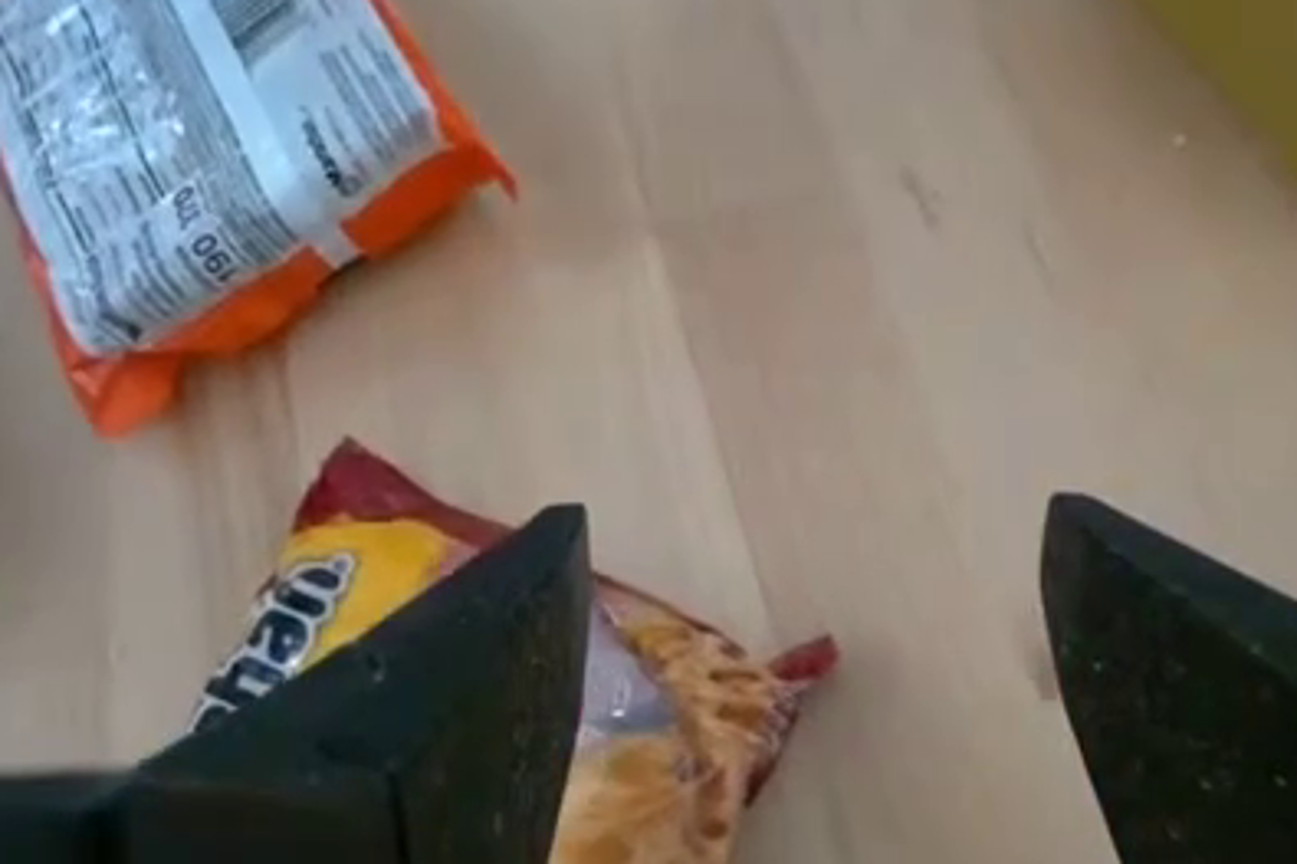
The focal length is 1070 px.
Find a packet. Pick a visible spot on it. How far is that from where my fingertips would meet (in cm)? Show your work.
Where the fingertips would meet: at (817, 559), depth ≈ 10.9 cm
Packet: at (231, 136), depth ≈ 24.2 cm
Ahead = object depth − fingertip depth = 24.2 − 10.9 = 13.3 cm
Right of the fingertips ≈ -12.1 cm
Down from the fingertips ≈ -7.4 cm
Straight-line distance = √(ahead² + right² + down²) = √(13.3² + (-12.1)² + (-7.4)²) = 19.4 cm
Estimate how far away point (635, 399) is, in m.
0.243
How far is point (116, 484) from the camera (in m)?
0.250
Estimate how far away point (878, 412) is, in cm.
23.6
